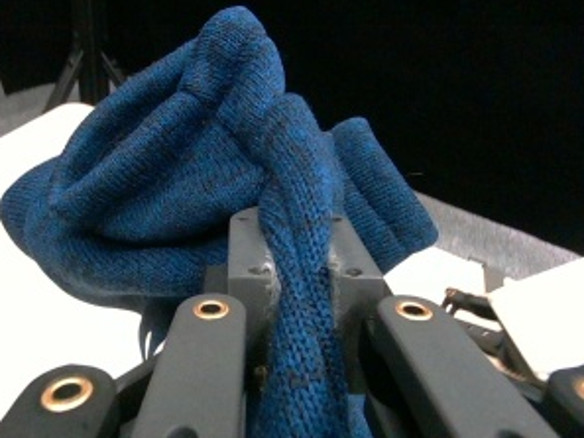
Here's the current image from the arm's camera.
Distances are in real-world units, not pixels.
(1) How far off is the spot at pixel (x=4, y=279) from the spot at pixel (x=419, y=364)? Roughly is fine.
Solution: 13 in
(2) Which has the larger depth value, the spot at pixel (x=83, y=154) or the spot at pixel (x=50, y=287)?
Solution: the spot at pixel (x=50, y=287)
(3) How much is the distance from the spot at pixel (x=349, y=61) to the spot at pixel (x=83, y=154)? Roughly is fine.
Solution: 47 in
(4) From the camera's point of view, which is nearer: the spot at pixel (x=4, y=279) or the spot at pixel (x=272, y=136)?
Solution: the spot at pixel (x=272, y=136)
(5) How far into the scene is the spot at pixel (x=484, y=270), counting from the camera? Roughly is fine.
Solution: 18 in
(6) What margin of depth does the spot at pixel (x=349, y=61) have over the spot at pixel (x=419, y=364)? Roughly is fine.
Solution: 46 in
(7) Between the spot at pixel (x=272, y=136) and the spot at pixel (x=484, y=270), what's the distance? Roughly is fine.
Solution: 16 in
